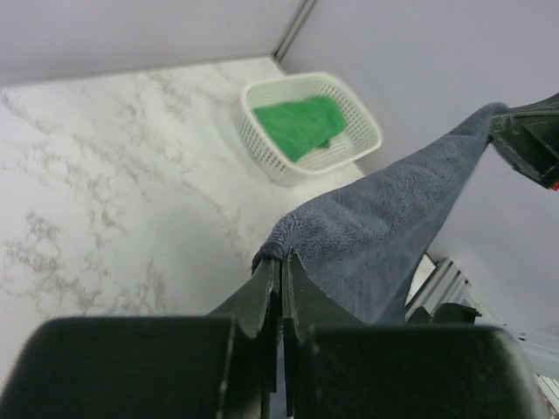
I'd like to know the distance between the spot at pixel (x=241, y=361) and the spot at pixel (x=529, y=100). Give it in centimetres. Number only.
Answer: 80.9
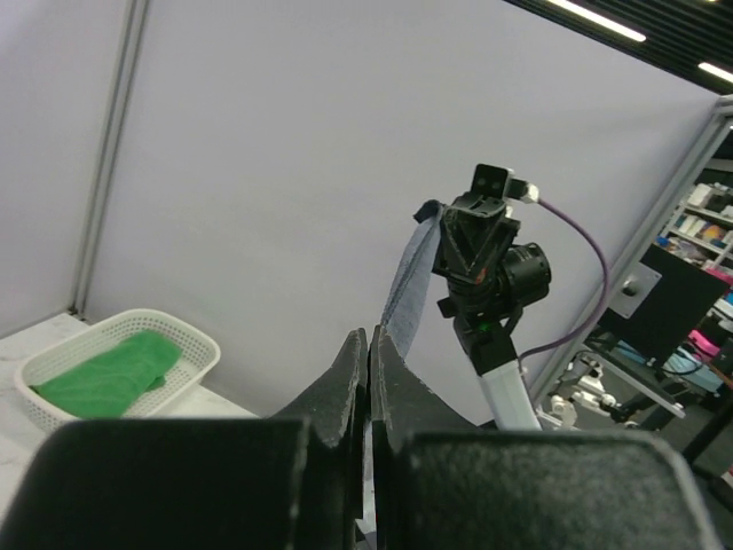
I'd like to know the distance between the spot at pixel (x=352, y=368) and the spot at pixel (x=340, y=232). Give it in centimetres. Number only.
Answer: 82.3
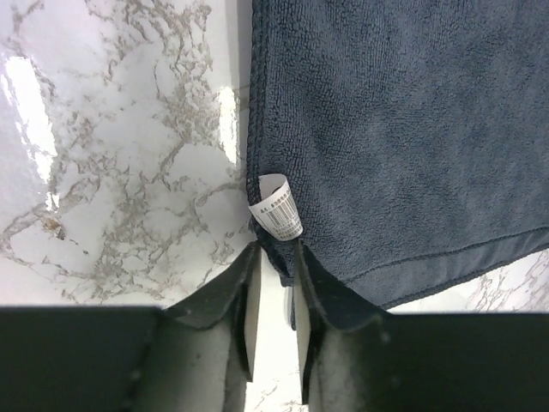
I'd like to know the distance between the spot at pixel (x=322, y=253) and the spot at pixel (x=98, y=158). Give it in centimetres. Number only.
Answer: 10.3
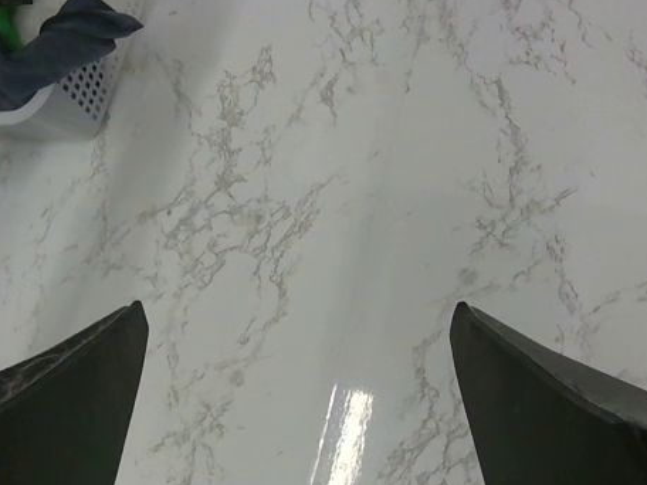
I'd like to know the distance between the spot at pixel (x=90, y=105) and the spot at pixel (x=443, y=129). Give it in centimetres. Number only.
Answer: 36.7
